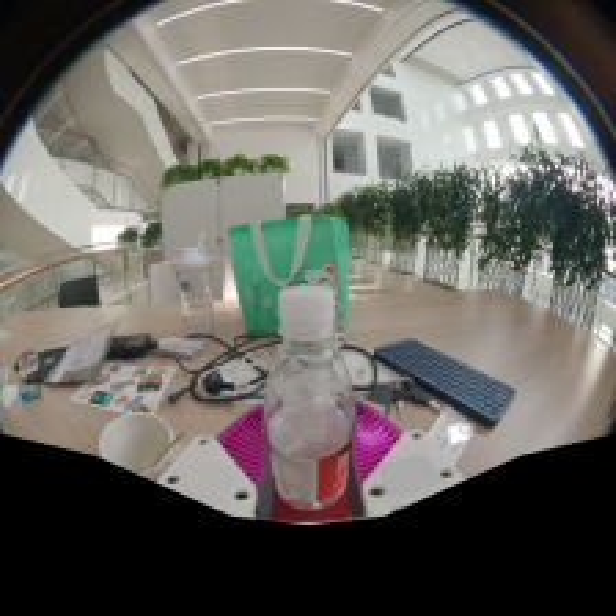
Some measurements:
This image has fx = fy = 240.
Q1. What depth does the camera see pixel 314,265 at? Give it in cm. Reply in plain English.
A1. Maybe 49.1 centimetres.

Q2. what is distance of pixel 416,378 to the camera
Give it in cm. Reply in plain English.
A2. It's roughly 33.8 centimetres from the lens.

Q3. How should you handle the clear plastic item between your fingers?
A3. Grip gently to avoid crushing it.

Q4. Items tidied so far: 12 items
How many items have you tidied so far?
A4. I have tidied 12 items so far.

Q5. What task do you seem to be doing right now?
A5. Picking up or moving a bottle.

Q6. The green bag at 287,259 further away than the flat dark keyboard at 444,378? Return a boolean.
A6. True

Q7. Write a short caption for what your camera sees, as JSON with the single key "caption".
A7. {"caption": "A gripper holding a clear plastic bottle over a cluttered table in a bright atrium"}

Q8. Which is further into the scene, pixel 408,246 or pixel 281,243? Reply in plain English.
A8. Pixel 408,246 is further away.

